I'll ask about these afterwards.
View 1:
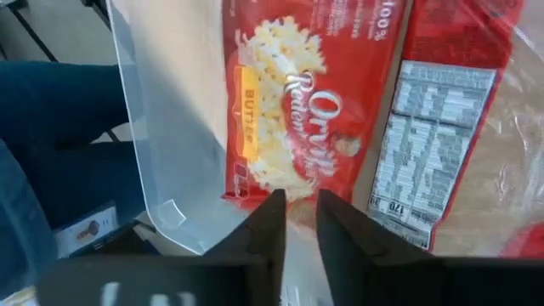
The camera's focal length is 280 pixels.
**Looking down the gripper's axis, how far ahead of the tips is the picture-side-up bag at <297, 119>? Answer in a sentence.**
Along where the gripper points, the separation between its tips and the picture-side-up bag at <297, 119> is 6.3 cm.

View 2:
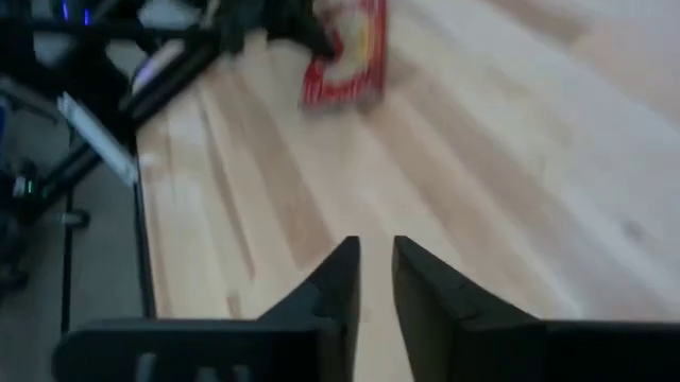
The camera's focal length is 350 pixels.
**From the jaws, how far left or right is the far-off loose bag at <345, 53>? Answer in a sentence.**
I need to move sideways to line up with the far-off loose bag at <345, 53>, and the move is 0.7 cm left.

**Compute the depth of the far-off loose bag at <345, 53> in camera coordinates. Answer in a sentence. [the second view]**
The photo places the far-off loose bag at <345, 53> at a depth of 41.8 cm.

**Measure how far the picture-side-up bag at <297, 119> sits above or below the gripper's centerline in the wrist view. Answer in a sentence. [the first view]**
In the gripper frame, the vertical correction needed to align with the picture-side-up bag at <297, 119> is 1.8 cm up.

